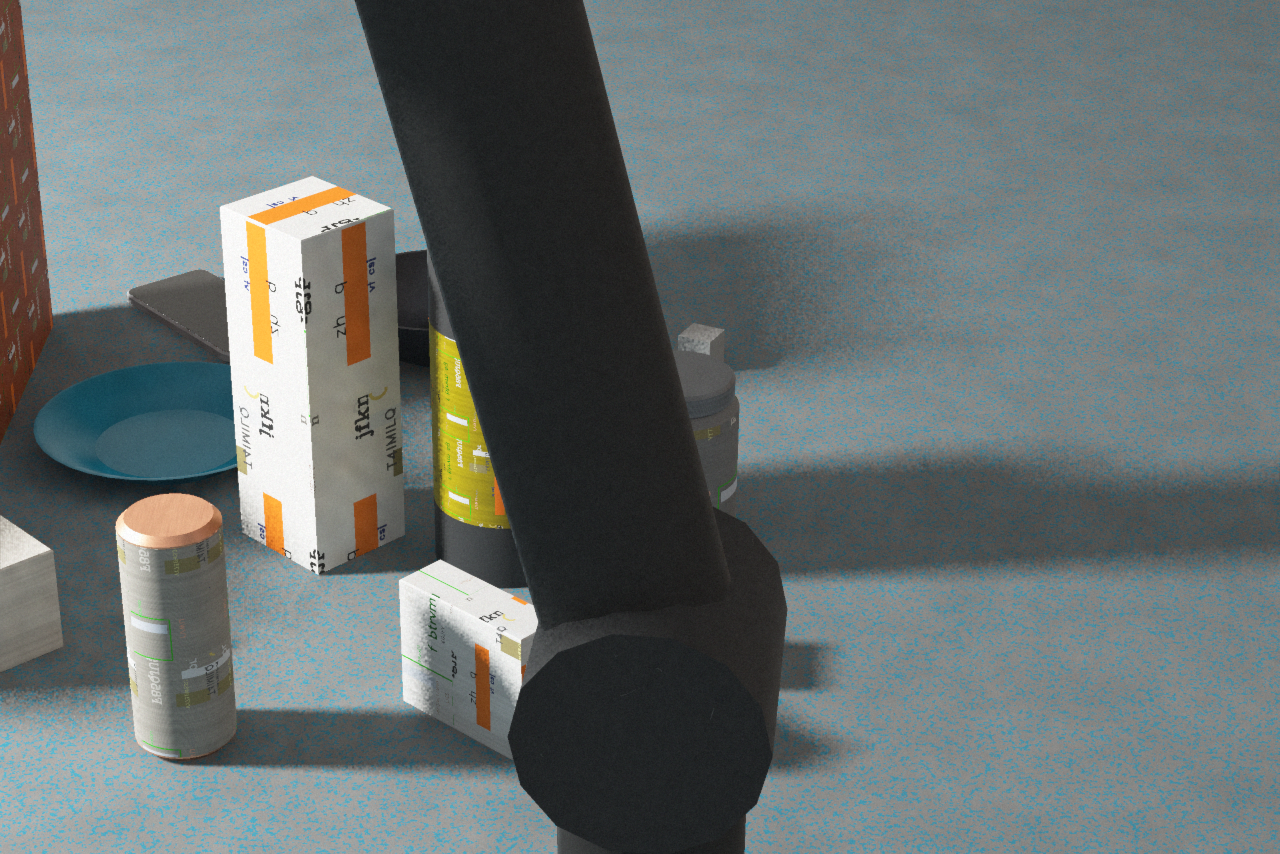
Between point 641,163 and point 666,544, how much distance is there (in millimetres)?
1132

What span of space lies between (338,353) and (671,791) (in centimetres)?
50.3

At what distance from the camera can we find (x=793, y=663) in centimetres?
141.4

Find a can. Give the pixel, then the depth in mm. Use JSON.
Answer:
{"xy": [177, 625], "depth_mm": 1281}

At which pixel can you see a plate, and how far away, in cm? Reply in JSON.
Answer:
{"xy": [145, 423], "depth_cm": 165.8}

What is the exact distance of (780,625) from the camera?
1.078 m

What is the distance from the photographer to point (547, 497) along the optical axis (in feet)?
3.233

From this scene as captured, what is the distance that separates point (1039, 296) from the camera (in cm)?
186.6

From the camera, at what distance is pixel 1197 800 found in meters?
1.301

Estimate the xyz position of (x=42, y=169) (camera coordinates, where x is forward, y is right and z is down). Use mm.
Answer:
(2071, -487, -210)

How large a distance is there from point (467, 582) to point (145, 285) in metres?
0.603

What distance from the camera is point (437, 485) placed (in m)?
1.482

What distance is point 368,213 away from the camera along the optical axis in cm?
143.4

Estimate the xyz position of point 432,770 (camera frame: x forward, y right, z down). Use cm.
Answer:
(131.8, -10.8, 17.8)

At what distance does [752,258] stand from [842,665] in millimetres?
574

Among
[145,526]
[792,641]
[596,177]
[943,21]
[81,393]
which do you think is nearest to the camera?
[596,177]

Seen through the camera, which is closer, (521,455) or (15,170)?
(521,455)

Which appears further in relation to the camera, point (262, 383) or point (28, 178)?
point (28, 178)

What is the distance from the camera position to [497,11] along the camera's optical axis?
0.900 m
